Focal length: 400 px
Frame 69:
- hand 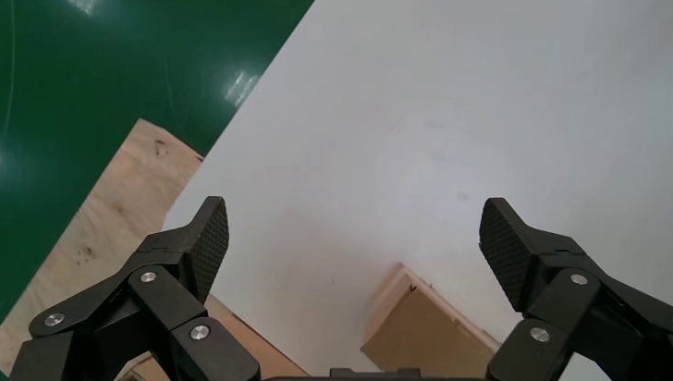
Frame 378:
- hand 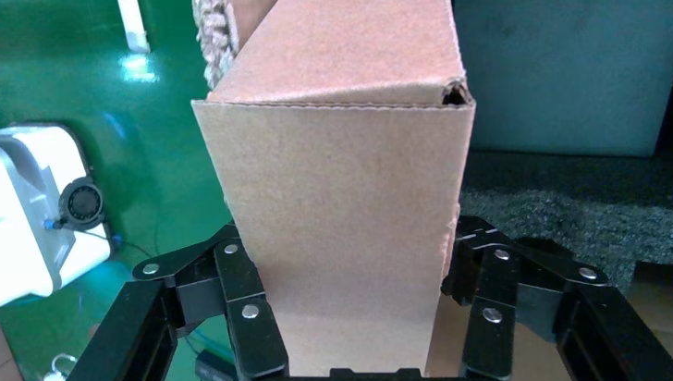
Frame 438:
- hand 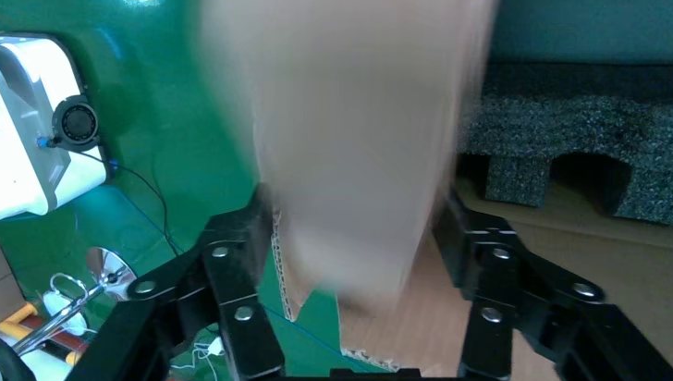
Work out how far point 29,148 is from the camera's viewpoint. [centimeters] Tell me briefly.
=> Roughly 133.1 cm.
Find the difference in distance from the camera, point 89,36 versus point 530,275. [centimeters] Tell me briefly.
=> The gap is 119.2 cm.
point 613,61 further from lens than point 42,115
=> No.
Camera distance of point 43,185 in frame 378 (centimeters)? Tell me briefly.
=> Approximately 139.0 cm.
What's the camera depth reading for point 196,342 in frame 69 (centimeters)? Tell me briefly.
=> 8.2 cm, roughly.
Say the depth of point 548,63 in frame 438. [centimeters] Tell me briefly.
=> Its depth is about 32.9 cm.
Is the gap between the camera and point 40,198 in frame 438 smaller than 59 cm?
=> No.
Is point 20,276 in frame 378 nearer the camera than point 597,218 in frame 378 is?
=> No.
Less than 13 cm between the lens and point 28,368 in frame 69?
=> Yes.
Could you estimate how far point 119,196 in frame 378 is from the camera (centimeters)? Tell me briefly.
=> 155.8 cm.
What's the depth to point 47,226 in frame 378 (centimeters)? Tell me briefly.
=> Estimated at 140.7 cm.
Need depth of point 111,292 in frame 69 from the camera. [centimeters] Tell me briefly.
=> The camera is 10.0 cm from point 111,292 in frame 69.
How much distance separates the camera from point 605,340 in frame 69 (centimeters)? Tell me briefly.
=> Approximately 10.0 cm.
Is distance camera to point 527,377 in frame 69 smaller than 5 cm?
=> No.
